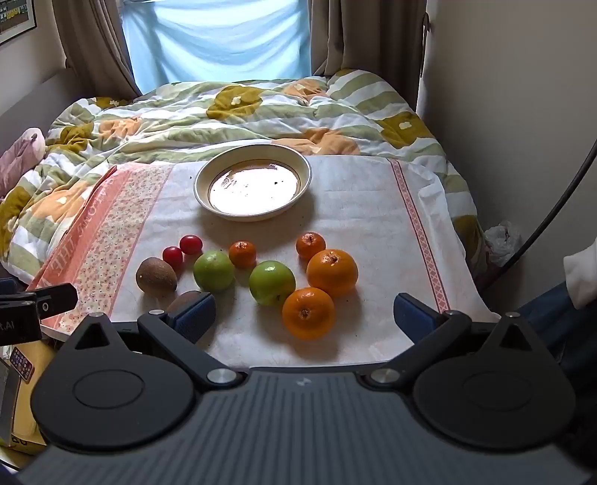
<question>Between the surface at (109,311) and the surface at (367,185), how far is it? Tell me briefly.</question>
<answer>Close to 18 in.</answer>
<question>Checking: how far is the surface at (355,250) from my camera right now? Tell me briefly.</question>
<answer>Its depth is about 15 in.</answer>
<question>How far does the camera sit from the surface at (367,185)? Tell me briefly.</question>
<answer>19 in or so.</answer>
